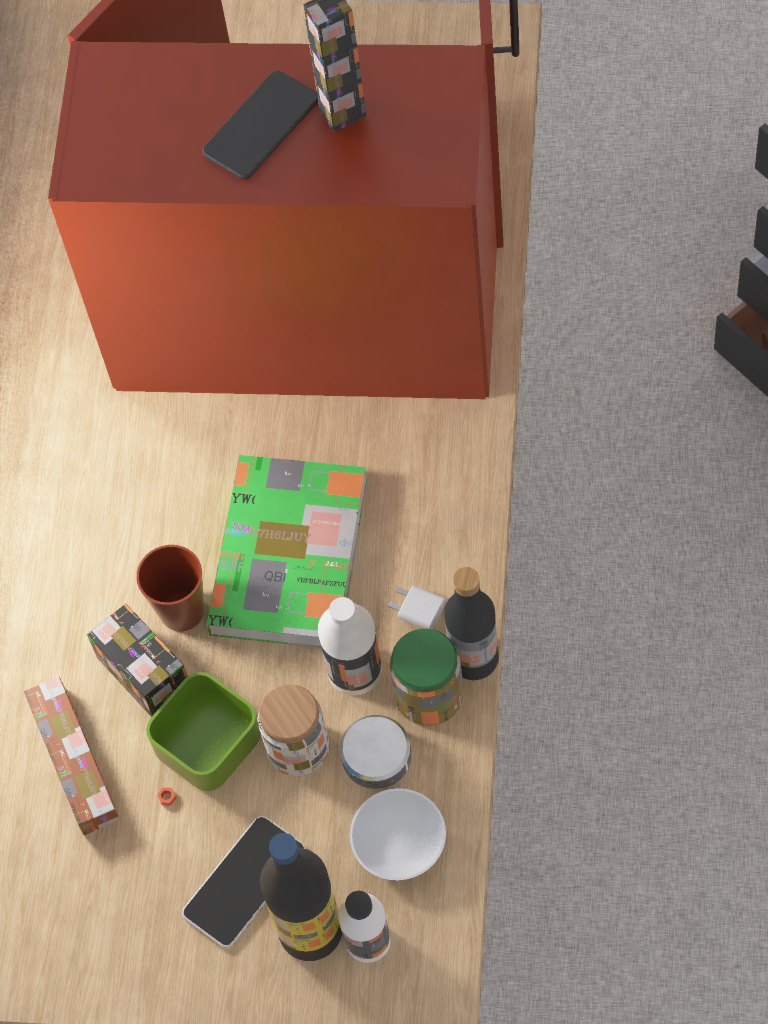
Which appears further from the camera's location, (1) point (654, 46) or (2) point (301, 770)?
(1) point (654, 46)

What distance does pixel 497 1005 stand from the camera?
12.106 ft

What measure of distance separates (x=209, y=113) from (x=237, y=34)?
0.641m

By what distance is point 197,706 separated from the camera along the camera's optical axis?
307.5 cm

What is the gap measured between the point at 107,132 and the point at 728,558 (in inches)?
57.77

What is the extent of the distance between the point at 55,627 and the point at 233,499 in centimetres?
27.5

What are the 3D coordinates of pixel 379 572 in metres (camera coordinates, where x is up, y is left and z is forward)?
(-0.076, 0.006, 3.142)

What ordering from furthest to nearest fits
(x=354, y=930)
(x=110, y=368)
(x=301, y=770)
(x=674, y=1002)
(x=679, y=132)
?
(x=679, y=132) > (x=674, y=1002) > (x=110, y=368) > (x=301, y=770) > (x=354, y=930)

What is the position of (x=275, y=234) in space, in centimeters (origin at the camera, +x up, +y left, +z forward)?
(32.4, 12.7, 292.0)

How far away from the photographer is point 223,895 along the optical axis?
2.959 metres

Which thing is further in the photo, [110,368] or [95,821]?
[110,368]

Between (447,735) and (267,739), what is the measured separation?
0.234 metres

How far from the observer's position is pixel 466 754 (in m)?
3.025

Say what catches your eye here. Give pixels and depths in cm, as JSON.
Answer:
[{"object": "jar", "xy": [293, 730], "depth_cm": 292.7}, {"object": "bin", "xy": [203, 731], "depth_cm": 306.0}]

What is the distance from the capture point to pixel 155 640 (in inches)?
119.71

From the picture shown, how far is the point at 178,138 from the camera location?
2914mm

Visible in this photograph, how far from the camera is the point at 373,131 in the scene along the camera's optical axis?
2899 millimetres

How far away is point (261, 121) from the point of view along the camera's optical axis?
2906 millimetres
